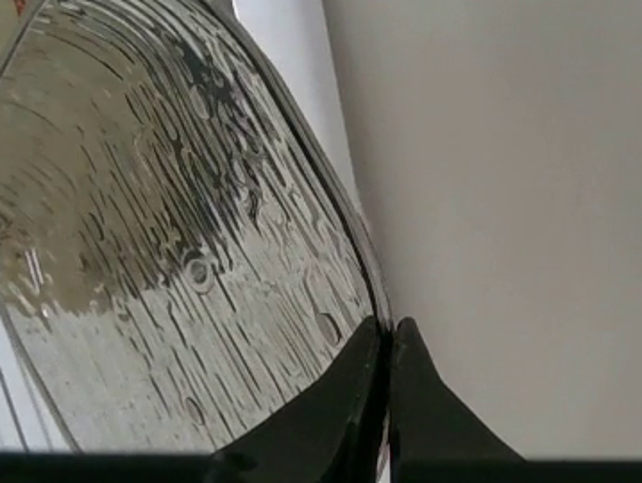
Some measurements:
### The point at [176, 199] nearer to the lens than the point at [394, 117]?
yep

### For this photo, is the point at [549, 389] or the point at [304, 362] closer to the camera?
the point at [304, 362]

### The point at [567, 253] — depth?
52.5 centimeters

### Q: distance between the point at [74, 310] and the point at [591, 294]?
41.5 centimeters

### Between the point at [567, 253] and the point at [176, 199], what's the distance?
40.8 centimeters

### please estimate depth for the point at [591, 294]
52.3 centimeters

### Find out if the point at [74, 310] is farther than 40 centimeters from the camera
nope

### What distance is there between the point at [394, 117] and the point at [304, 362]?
44.1 centimeters

